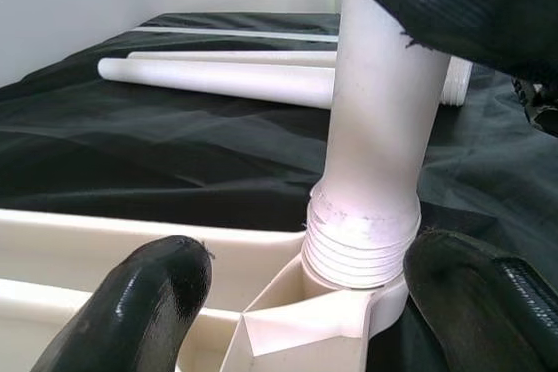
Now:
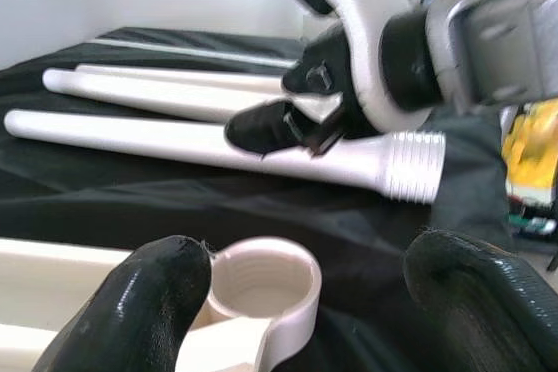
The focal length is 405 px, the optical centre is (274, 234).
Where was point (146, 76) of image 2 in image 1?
[197, 59]
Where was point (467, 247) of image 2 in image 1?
on the gripper
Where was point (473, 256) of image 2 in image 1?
on the gripper
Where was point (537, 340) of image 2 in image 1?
on the gripper
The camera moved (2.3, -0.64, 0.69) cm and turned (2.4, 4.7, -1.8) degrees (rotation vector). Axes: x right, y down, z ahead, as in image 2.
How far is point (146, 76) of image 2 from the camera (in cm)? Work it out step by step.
Same point in image 1: (197, 59)
Lens distortion: small
Without the rotation = (197, 59) rotated by (-2.4, -4.7, 1.8) degrees = (169, 73)
Shift in x = 169 − 146 = 23 px
Pixels from centre = 169 − 274 = -105 px
Depth = (focal length × move right − pixels from centre × move ahead) ÷ shift = (405 × 2.3 − (-105) × 0.69) ÷ 23 = (931.5 − (-72.45)) ÷ 23 = 1003.95 ÷ 23 = 43.6 cm
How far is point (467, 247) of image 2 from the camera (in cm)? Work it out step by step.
Same point in image 1: it moves with the camera, so can't triangulate
Depth by eye ≈ 7.8 cm
